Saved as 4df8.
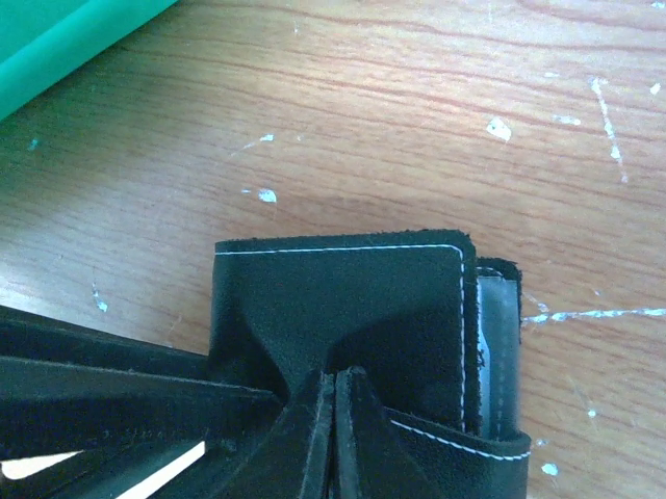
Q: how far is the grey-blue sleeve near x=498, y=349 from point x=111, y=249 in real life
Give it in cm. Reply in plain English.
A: Close to 12.8 centimeters.
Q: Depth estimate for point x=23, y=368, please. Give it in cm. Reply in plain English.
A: 6.6 centimeters or so.
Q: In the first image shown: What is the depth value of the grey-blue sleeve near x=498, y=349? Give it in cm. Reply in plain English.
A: I'd say 9.4 centimeters.
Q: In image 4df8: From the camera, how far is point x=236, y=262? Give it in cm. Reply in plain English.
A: The depth is 10.9 centimeters.
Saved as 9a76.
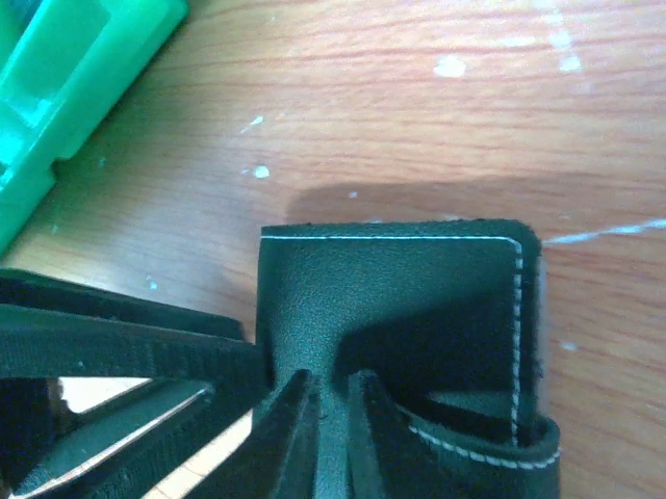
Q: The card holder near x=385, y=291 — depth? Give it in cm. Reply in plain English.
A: Somewhere near 9.2 centimeters.
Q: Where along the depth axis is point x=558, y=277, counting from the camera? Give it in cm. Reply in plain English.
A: 9.1 centimeters or so.
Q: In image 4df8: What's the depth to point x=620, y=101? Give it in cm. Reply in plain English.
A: About 9.9 centimeters.
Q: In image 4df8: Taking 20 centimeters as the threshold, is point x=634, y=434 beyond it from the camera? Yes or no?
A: No.
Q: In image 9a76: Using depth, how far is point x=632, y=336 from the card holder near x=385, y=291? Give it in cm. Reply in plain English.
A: Looks like 5.2 centimeters.
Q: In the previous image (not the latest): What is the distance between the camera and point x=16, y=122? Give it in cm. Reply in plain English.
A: Approximately 16.0 centimeters.
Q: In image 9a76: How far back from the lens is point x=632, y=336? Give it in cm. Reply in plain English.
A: Somewhere near 8.4 centimeters.
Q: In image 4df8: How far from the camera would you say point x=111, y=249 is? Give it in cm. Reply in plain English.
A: I'd estimate 14.2 centimeters.
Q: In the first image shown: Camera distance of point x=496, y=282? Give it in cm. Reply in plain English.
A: Depth: 9.7 centimeters.
